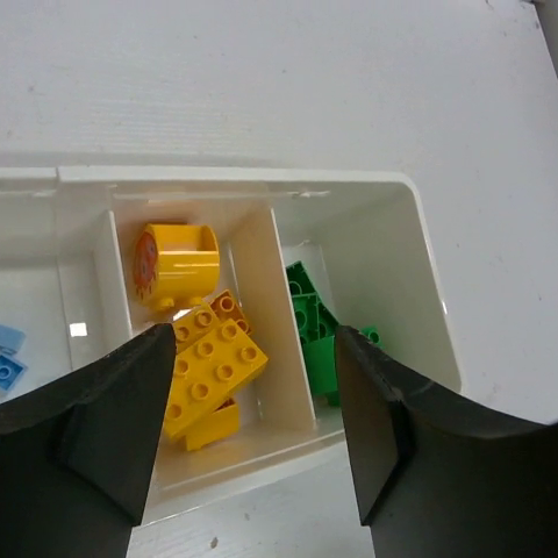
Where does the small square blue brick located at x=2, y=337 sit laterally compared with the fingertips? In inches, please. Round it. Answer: Just about 5 inches left.
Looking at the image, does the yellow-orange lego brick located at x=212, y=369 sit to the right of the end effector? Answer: No.
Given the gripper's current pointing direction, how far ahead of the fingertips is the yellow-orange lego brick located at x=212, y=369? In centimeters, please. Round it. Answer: Something like 3 centimeters.
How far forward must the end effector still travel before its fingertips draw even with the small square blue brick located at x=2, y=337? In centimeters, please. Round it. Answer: About 4 centimeters along the axis.
